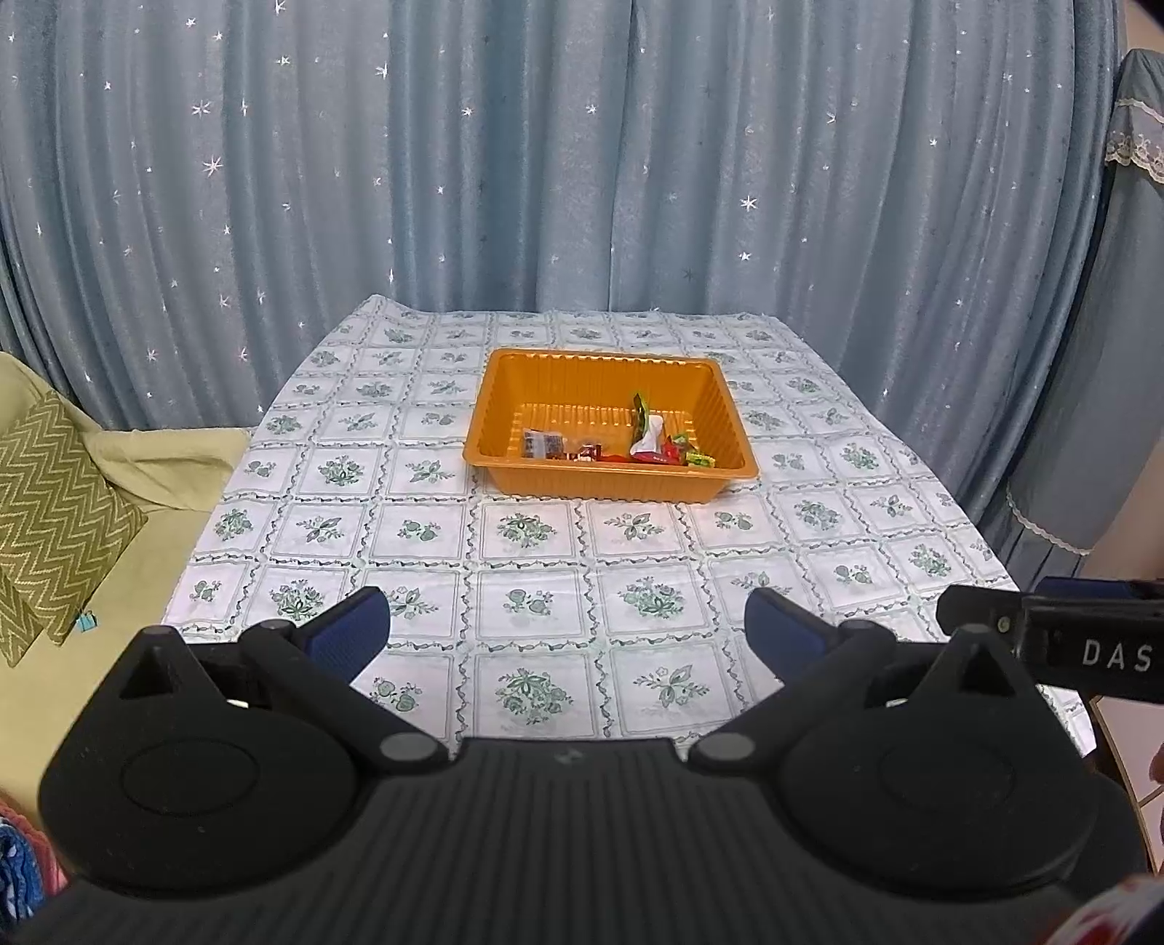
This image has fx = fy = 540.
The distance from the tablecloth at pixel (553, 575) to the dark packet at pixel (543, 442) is 16.1 centimetres.
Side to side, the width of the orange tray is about 27.6 centimetres.
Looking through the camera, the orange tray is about 60.2 centimetres away.
